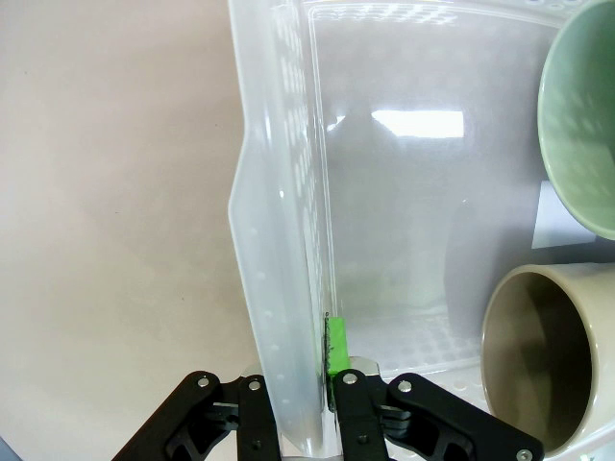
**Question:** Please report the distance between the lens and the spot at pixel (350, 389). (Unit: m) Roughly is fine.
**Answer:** Around 0.09 m

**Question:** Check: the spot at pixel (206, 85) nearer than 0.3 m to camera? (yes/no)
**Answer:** Yes

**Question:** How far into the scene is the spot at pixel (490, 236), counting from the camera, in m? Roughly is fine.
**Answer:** Around 0.17 m

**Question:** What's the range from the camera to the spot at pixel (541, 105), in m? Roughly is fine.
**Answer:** Around 0.14 m

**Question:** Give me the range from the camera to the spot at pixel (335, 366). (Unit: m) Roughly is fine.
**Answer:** Around 0.11 m

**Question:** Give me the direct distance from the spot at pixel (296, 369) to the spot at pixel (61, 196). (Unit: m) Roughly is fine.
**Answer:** Around 0.15 m

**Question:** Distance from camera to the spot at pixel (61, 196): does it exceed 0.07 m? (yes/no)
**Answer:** Yes

